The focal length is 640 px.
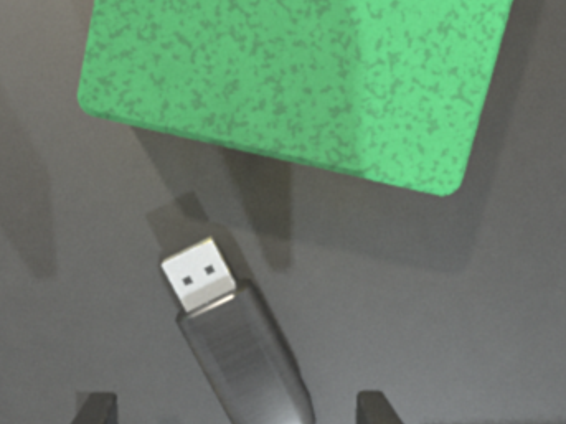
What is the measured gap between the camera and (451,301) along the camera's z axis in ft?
0.491

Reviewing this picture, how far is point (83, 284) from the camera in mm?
141

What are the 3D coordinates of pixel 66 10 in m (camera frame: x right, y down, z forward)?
(-0.045, -0.042, 0.132)

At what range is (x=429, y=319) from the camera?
0.492 feet

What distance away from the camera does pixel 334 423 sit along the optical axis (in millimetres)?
152

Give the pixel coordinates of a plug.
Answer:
[240, 350]

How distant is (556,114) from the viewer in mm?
145

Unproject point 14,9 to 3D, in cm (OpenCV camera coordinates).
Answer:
(-5.6, -4.2, 13.1)

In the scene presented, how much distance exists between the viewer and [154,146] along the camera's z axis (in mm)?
138

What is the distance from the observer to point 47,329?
0.142 meters

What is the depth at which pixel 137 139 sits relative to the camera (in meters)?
0.138
